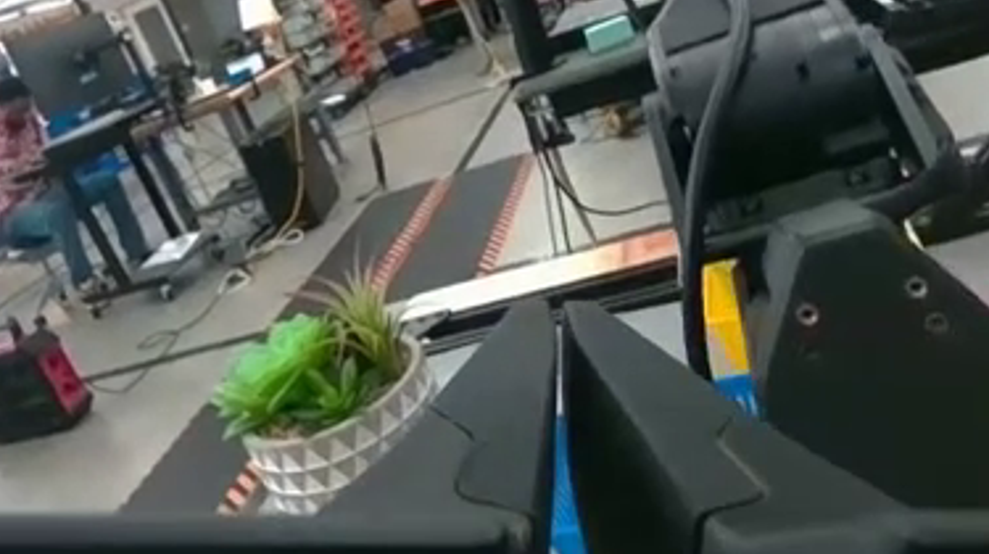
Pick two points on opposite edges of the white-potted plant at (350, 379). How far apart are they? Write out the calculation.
Actual span: about 12.3 cm
Opposite edges: (248, 449), (409, 340)
Span in pixels = sqrt((409 - 248)^2 + (449 - 340)^2) = 194 px
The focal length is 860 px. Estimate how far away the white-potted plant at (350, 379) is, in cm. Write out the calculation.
Distance = focal length * actual span / span in pixels = 860 * 12.3 / 194 = 54.5 cm
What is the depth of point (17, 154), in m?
4.003
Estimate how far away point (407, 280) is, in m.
3.227
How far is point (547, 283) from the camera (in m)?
0.863
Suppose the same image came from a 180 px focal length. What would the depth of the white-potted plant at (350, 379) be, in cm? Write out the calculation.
Distance = focal length * actual span / span in pixels = 180 * 12.3 / 194 = 11.4 cm
